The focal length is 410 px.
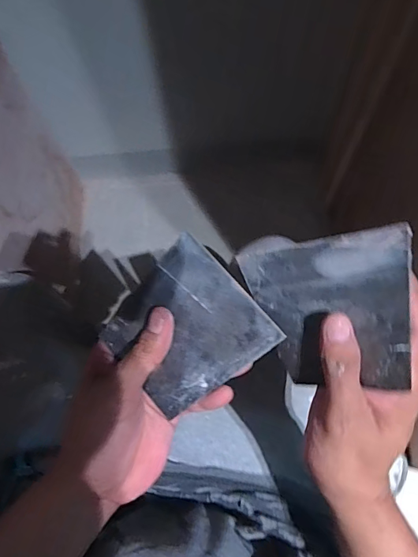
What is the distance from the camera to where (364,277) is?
0.238m

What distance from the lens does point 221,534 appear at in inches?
13.45

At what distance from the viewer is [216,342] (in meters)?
0.277

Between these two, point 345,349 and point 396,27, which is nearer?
point 345,349

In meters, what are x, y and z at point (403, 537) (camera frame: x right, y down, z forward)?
(0.128, 0.170, 0.267)

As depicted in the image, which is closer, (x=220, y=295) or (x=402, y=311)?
(x=402, y=311)

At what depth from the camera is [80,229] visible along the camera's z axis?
1057 millimetres

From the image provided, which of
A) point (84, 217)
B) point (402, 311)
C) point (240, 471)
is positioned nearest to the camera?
point (402, 311)

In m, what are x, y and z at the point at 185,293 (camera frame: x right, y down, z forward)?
(-0.016, 0.011, 0.284)

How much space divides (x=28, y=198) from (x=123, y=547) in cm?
61.1

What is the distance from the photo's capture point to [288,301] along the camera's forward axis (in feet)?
0.898

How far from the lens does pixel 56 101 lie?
79.1cm

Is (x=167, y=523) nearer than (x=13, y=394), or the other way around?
(x=167, y=523)

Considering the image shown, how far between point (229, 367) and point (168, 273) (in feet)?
0.249

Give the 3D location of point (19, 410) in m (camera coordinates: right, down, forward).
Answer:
(-0.201, 0.141, 0.439)

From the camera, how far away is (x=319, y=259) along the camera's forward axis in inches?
9.88

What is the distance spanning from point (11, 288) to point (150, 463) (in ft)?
1.178

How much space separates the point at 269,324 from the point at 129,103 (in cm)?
74.0

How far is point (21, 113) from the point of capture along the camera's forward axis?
752 mm

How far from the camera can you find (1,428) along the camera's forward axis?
43.0cm

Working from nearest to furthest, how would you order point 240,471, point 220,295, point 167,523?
point 220,295
point 167,523
point 240,471

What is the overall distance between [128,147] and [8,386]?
0.661 metres

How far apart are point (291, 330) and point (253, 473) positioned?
0.214 m
